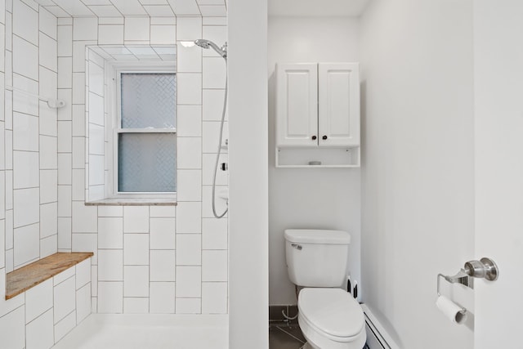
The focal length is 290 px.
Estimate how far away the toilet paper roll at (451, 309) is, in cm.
101.1
